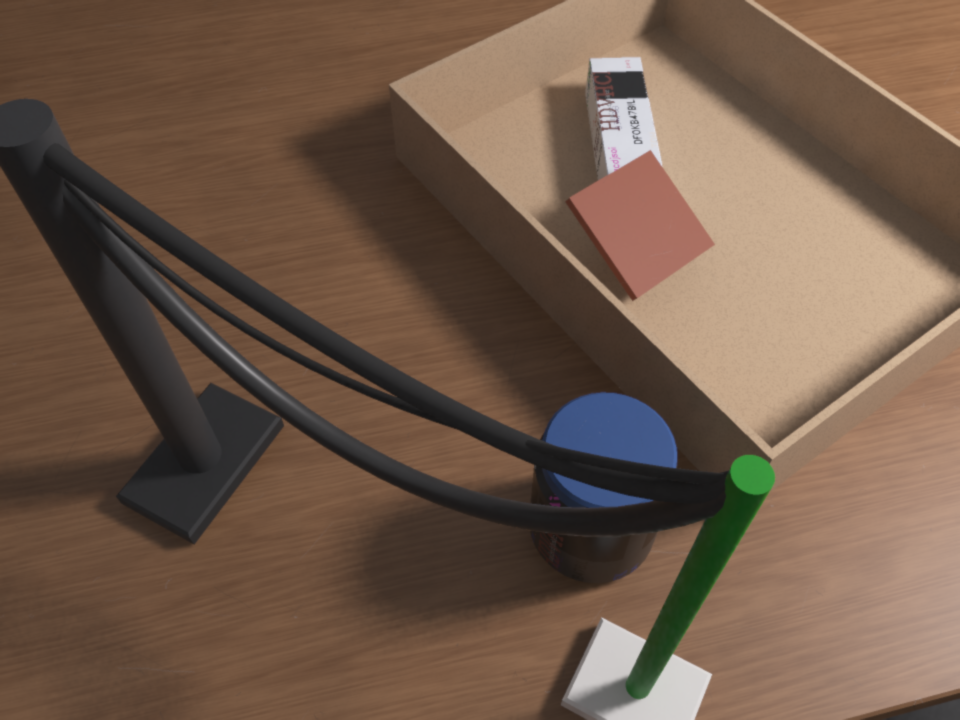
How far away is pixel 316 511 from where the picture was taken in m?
0.58

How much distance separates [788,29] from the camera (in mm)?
735

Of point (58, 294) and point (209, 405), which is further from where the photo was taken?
point (58, 294)

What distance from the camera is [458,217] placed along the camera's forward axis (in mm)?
719

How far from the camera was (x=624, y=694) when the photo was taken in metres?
0.51

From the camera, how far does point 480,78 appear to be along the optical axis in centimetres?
75.1

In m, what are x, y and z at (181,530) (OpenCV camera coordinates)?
(-0.184, 0.105, 0.563)

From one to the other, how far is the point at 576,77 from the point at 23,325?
49.8cm

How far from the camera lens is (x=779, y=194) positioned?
0.73m

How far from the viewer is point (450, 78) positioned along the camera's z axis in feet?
2.39

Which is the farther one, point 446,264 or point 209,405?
point 446,264

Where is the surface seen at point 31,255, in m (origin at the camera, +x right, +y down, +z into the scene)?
(-0.346, -0.081, 0.705)

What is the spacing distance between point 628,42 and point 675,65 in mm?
51

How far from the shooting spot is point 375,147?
76.9 centimetres

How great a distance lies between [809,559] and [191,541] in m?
0.38

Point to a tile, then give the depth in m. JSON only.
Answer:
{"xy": [640, 224], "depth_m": 0.647}

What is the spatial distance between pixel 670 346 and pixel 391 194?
0.26 m

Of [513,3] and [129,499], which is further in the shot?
[513,3]
